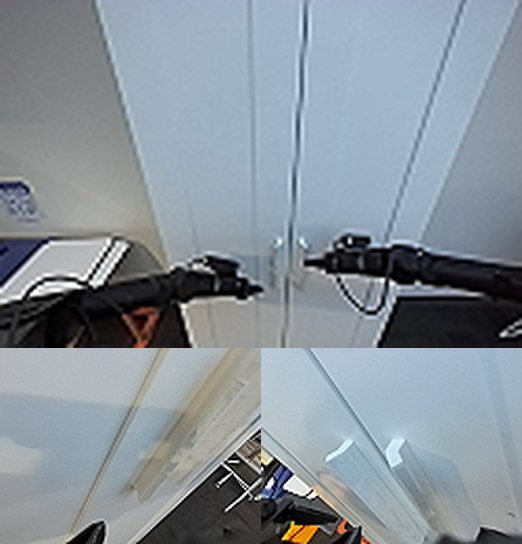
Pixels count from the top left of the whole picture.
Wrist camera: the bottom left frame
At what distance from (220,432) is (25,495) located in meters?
0.222

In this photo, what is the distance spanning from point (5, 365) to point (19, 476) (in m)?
0.086

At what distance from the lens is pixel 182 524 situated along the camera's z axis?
1353mm

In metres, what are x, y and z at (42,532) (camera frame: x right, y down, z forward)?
(-0.112, 0.111, 0.234)

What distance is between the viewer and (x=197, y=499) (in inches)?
63.14

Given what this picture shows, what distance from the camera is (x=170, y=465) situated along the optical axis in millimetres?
206

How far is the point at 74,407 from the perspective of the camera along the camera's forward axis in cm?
12.0

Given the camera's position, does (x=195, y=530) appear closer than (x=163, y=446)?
No

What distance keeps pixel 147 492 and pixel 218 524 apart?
153.1 centimetres

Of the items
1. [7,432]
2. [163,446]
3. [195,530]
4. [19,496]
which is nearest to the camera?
[7,432]

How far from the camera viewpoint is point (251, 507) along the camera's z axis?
1796 millimetres

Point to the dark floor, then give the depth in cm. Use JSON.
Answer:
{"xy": [205, 515], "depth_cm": 149.8}

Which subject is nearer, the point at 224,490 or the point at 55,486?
the point at 55,486

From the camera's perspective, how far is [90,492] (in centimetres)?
22.6

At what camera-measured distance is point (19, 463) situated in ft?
0.426

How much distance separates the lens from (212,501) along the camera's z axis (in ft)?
5.437

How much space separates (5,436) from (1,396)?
2.7 cm

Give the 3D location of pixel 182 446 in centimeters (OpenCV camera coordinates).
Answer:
(5.3, 0.1, 19.1)
